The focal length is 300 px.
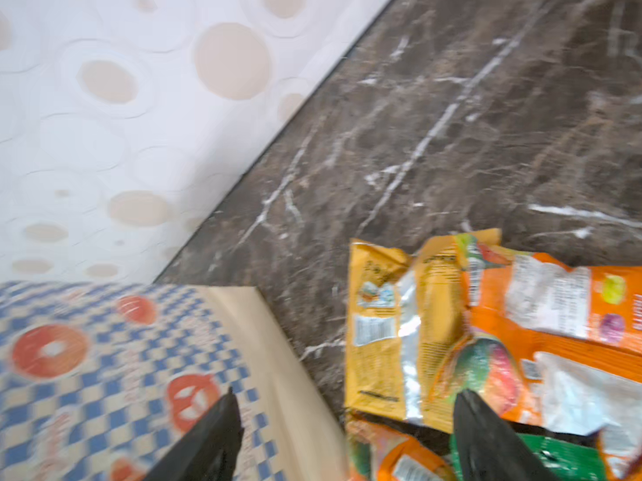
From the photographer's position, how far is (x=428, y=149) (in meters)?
0.310

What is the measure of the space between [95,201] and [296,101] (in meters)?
0.392

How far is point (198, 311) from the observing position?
0.357m

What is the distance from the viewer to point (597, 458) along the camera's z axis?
17.6 centimetres

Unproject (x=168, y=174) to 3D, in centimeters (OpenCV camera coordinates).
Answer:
(-26.9, -11.0, 55.4)

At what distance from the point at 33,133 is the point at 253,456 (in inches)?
18.97

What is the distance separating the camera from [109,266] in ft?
2.346

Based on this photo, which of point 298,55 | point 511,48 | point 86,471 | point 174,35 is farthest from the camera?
point 298,55

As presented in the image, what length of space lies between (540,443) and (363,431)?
150mm

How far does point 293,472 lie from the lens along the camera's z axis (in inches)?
10.21

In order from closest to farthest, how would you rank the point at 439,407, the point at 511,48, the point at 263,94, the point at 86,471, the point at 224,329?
the point at 86,471 < the point at 439,407 < the point at 511,48 < the point at 224,329 < the point at 263,94

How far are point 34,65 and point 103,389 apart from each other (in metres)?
0.363

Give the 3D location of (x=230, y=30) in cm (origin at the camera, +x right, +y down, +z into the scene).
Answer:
(-11.4, -25.4, 39.3)

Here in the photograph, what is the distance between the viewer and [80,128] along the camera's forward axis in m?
0.446

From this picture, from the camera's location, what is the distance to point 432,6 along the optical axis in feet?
1.086

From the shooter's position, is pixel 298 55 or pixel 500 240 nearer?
pixel 500 240

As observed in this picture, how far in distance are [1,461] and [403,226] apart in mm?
329

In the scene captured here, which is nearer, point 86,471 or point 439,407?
point 86,471

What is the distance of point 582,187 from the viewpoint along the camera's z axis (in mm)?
216

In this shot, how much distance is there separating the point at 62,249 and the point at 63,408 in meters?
0.540

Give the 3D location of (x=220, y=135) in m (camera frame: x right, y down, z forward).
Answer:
(-0.167, -0.166, 0.517)

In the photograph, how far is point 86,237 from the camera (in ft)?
2.036
